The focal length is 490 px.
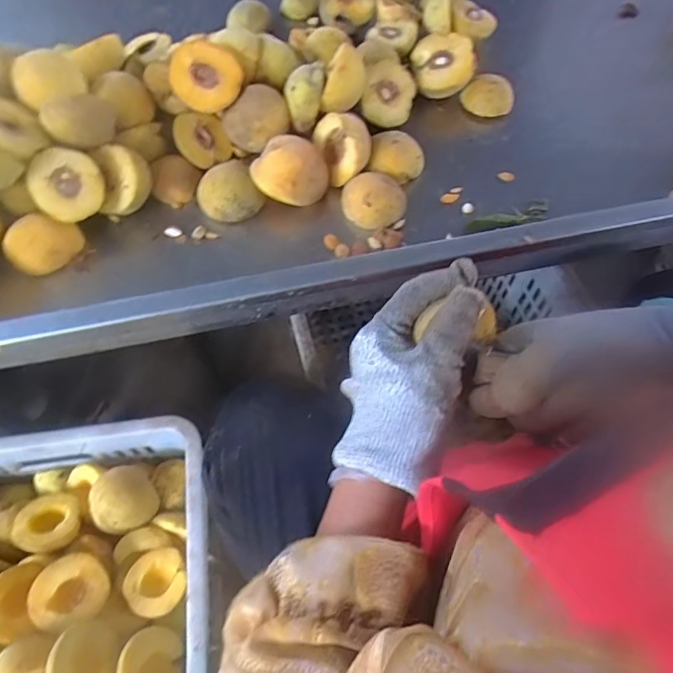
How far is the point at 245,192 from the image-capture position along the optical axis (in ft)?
1.643

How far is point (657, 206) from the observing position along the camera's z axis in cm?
44.2

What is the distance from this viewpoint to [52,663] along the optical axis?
0.427 meters

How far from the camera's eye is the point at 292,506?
38.3cm

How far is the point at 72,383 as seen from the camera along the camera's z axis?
2.658ft

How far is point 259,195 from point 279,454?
0.865 ft

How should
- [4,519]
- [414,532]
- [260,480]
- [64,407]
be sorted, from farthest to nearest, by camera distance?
[64,407], [4,519], [260,480], [414,532]

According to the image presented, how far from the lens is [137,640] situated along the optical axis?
46.0 cm

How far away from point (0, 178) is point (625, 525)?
0.512 meters

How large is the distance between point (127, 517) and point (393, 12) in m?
0.703

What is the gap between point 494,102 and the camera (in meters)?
0.589

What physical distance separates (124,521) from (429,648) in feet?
1.489

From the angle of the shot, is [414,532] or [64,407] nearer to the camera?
[414,532]

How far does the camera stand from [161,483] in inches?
21.79

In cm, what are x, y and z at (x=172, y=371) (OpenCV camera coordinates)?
(-28.7, 6.1, 85.0)

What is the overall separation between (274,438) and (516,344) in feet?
0.686

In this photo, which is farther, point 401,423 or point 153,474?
point 153,474

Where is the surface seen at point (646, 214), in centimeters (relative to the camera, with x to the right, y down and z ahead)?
(28.0, -11.0, 44.0)

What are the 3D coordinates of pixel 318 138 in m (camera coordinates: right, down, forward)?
(-0.019, -0.210, 0.516)

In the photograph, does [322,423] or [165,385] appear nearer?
[322,423]

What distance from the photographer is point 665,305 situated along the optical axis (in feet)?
1.000

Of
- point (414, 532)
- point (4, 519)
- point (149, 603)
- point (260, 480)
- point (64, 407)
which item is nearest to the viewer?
point (414, 532)

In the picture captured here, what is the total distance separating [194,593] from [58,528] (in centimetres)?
18.1
